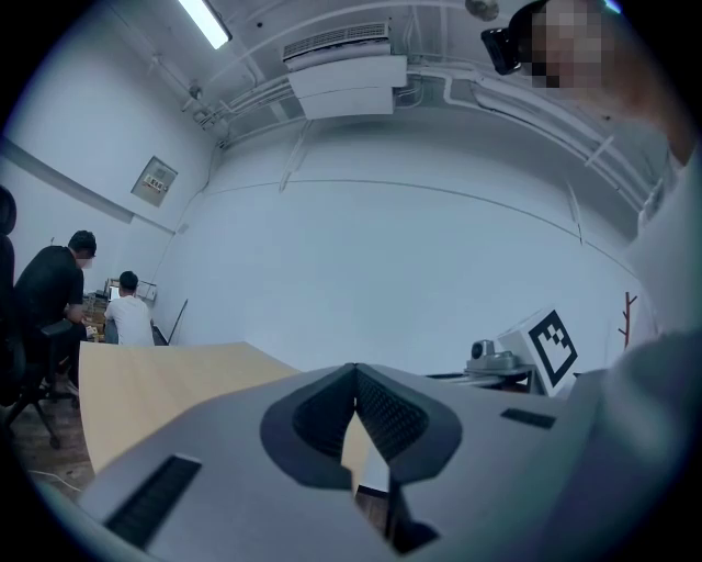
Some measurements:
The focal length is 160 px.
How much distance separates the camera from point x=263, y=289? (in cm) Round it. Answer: 113 cm.
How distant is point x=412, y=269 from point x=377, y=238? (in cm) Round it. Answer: 29 cm.
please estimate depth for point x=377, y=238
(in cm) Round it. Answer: 101 cm.
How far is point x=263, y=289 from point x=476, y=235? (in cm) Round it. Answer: 148 cm.
